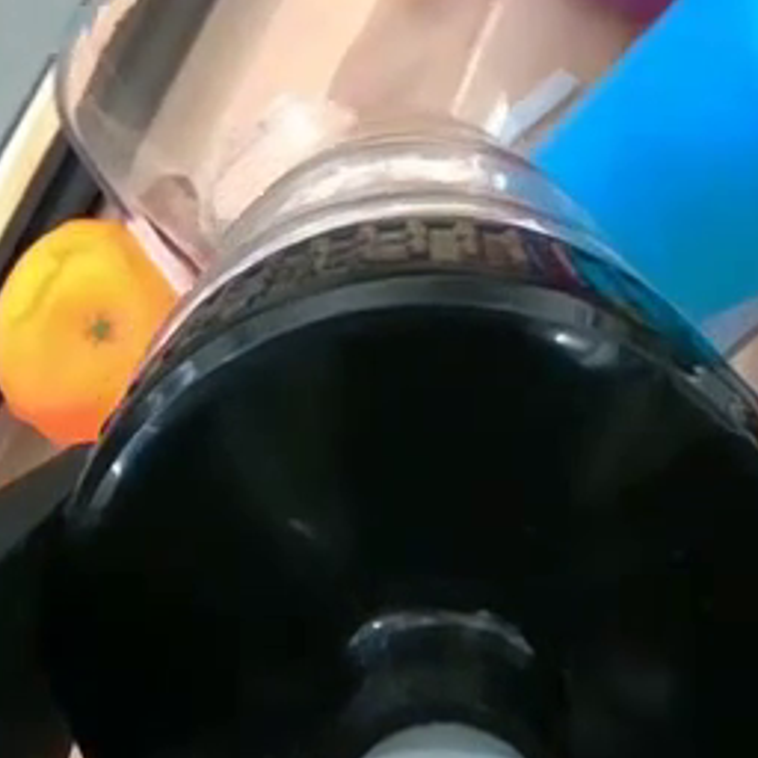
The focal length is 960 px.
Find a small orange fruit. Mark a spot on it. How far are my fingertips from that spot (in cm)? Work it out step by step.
Where the fingertips would meet: at (432, 479), depth ≈ 11.0 cm
Small orange fruit: at (72, 324), depth ≈ 26.6 cm
Ahead = object depth − fingertip depth = 26.6 − 11.0 = 15.6 cm
Right of the fingertips ≈ -8.5 cm
Down from the fingertips ≈ -1.6 cm
Straight-line distance = √(ahead² + right² + down²) = √(15.6² + (-8.5)² + (-1.6)²) = 17.8 cm
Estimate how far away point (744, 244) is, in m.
0.166
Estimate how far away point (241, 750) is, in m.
0.080
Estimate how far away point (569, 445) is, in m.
0.073
